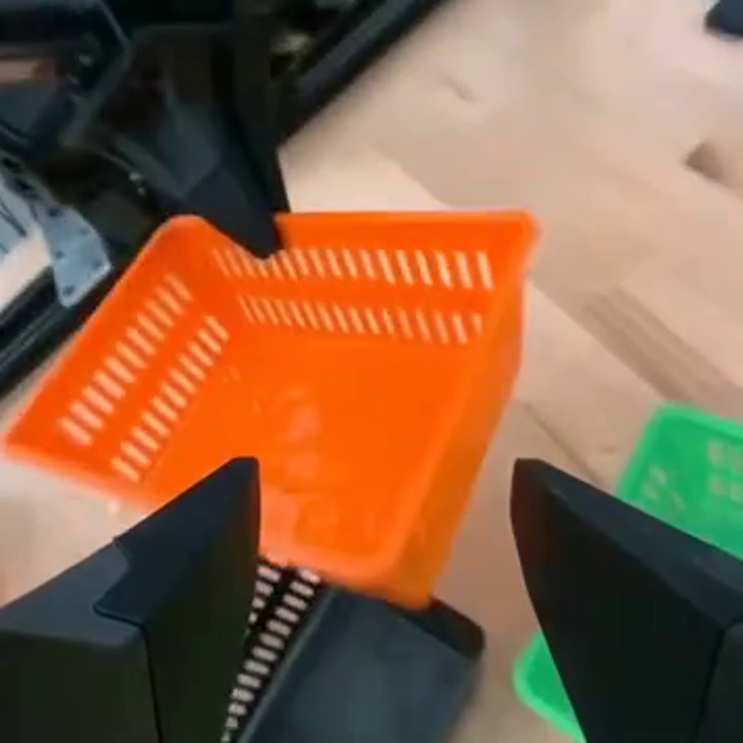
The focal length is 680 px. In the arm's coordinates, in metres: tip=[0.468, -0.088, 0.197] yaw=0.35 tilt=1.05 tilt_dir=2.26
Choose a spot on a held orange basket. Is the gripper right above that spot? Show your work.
Held orange basket: pixel (302, 386)
Where the gripper would land: (622, 697)
Error right in the image ≈ -0.076 m
Error up in the image ≈ 0.103 m
Image right, in the arm's axes = (cos(yaw), sin(yaw)) = (cos(0.35), sin(0.35)) = (0.939, 0.343)
Image up, in the arm's axes = (-sin(yaw), cos(yaw)) = (-0.343, 0.939)
Move = error right × image right + error up × image up = -0.076 × (0.939, 0.343) + 0.103 × (-0.343, 0.939) = (-0.107, 0.071) m
Target = tip + move = (0.468, -0.088) + (-0.107, 0.071) = (0.361, -0.017) m
Length of the move = √((-0.107)² + 0.071²) = 0.128 m
Lined up (within 0.02 m)? 0.128 ≥ 0.02, so no
